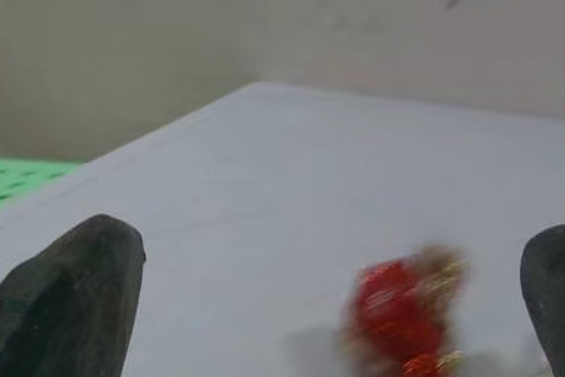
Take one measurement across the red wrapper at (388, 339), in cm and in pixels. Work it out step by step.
True size ≈ 4.2 cm
Endpoints: (347, 341), (449, 338)
Size in the image = √((449 − 347)² + (341 − 338)²) = 102 px
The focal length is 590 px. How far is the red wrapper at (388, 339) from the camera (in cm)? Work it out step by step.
Distance from the camera = focal length × true size ÷ size in the image = 590 × 4.2 ÷ 102 = 24.3 cm
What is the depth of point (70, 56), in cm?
88.2
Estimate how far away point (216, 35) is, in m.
0.824
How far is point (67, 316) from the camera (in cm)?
6.9
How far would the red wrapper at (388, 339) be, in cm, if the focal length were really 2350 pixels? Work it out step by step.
Distance from the camera = focal length × true size ÷ size in the image = 2350 × 4.2 ÷ 102 = 96.8 cm
